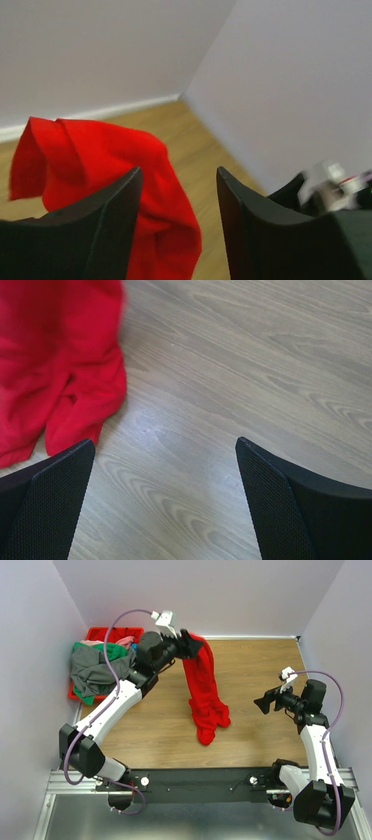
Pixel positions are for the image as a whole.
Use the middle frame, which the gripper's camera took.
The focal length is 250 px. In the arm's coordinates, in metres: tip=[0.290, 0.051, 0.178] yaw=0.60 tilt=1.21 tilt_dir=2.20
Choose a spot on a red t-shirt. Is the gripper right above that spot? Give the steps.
Red t-shirt: at (52, 359)
Going straight down, the gripper lands at: (179, 470)
Gap right in the picture ≈ -0.159 m
Gap up in the picture ≈ 0.138 m
Picture right, in the arm's axes = (cos(yaw), sin(yaw)) = (cos(0.60), sin(0.60)) = (0.825, 0.565)
Picture up, in the arm's axes = (-sin(yaw), cos(yaw)) = (-0.565, 0.825)
Move = gap right × picture right + gap up × picture up = -0.159 × (0.825, 0.565) + 0.138 × (-0.565, 0.825) = (-0.209, 0.024) m
Target = tip + move = (0.290, 0.051) + (-0.209, 0.024) = (0.081, 0.075) m
Distance to move = √((-0.209)² + 0.024²) = 0.210 m
Lined up (within 0.02 m)? 0.210 ≥ 0.02, so no
